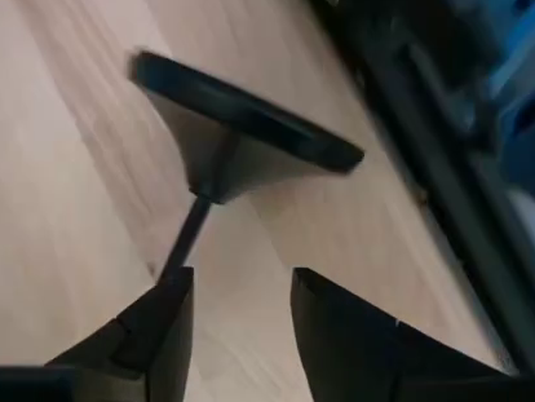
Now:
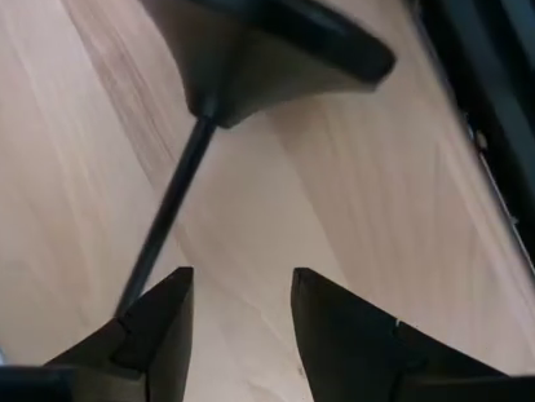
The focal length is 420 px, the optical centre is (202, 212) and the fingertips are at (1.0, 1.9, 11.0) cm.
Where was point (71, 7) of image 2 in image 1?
[60, 83]
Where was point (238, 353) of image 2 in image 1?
[217, 396]
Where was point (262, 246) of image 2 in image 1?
[238, 296]
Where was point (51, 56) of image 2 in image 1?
[42, 126]
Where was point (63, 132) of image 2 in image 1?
[53, 192]
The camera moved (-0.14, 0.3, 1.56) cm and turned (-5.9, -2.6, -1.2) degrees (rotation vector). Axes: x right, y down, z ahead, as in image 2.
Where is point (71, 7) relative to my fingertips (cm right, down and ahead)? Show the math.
Same point in image 1: (60, 83)
Lens distortion: small
With the camera's turn undone = (60, 83) rotated by (5.9, 2.6, 1.2) degrees = (79, 33)
Shift in y = 33 - 7 = 26 px
Pixels from centre = 33 - 212 = -179 px
Depth = (focal length * move down - pixels from centre * move ahead) / shift = (420 * 0.3 - (-179) * 1.56) / 26 = (126 - (-279.24)) / 26 = 405.24 / 26 = 15.6 cm
Right of the camera = (x - centre x) * depth / focal length = (71 - 202) * 15.6 / 420 = -4.9 cm
Down from the camera = (y - centre y) * depth / focal length = (7 - 212) * 15.6 / 420 = -7.6 cm
From the fingertips = (right, down, depth) - fingertips = (-4.9, -7.6, 15.6) - (1.0, 1.9, 11.0) = (-5.9, -9.5, 4.6) cm
Would closing now pinch that exact spot? no
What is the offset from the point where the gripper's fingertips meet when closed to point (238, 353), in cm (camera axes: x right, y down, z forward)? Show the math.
Same point in image 1: (217, 396)
Lens distortion: small
With the camera's turn undone = (217, 396) rotated by (5.9, 2.6, 1.2) degrees = (232, 347)
Shift in x = 232 - 238 = -6 px, too small to triangulate
Depth ~ 15.0 cm
Right of the camera = (x - centre x) * depth / focal length = (238 - 202) * 15.0 / 420 = 1.3 cm
Down from the camera = (y - centre y) * depth / focal length = (353 - 212) * 15.0 / 420 = 5.0 cm
From the fingertips = (right, down, depth) - fingertips = (1.3, 5.0, 15.0) - (1.0, 1.9, 11.0) = (0.3, 3.1, 4.0) cm
Would closing now pinch that exact spot? no
